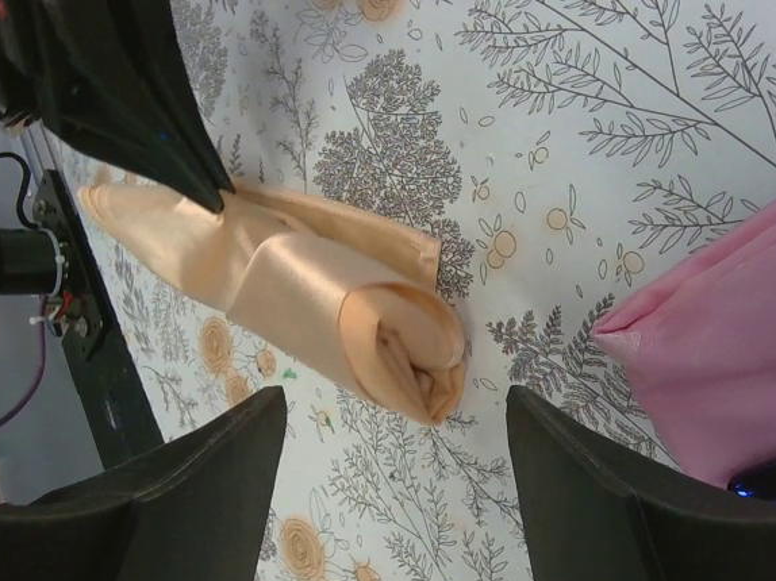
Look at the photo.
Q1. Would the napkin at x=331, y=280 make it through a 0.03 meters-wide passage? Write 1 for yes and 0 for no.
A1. 0

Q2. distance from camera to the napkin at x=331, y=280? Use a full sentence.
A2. The range from the camera to the napkin at x=331, y=280 is 0.212 meters.

